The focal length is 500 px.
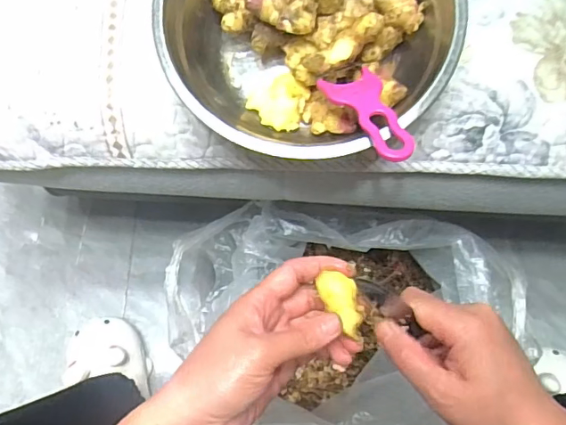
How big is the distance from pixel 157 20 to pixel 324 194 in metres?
0.220

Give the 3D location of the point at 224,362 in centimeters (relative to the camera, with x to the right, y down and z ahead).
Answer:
(-3.5, 8.9, 29.6)

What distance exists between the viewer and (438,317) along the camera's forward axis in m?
0.312

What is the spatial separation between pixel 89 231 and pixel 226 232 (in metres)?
0.303

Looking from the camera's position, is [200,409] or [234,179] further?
[234,179]

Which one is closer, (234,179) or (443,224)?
(234,179)

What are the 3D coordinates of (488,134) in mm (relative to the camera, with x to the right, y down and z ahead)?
(171, -65, 414)

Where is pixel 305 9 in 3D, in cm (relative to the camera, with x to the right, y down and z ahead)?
(1.7, -15.2, 37.1)

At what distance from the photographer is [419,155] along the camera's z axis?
422 millimetres

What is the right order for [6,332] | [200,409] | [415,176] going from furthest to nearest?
[6,332]
[415,176]
[200,409]

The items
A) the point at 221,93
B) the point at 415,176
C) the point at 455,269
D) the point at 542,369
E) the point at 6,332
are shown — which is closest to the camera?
the point at 221,93

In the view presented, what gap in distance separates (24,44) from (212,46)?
162mm

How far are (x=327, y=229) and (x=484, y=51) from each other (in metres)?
0.267

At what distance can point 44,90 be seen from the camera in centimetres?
41.9

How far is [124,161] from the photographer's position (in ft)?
1.459

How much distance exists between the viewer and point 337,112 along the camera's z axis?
38.4 centimetres

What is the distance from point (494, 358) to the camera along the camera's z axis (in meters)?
0.300

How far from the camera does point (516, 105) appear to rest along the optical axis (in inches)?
16.04

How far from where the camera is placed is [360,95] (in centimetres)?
35.3

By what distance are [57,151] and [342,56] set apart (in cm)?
26.3

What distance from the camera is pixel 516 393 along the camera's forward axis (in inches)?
11.73

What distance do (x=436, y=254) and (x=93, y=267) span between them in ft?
1.751

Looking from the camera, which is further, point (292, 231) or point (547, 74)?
point (292, 231)
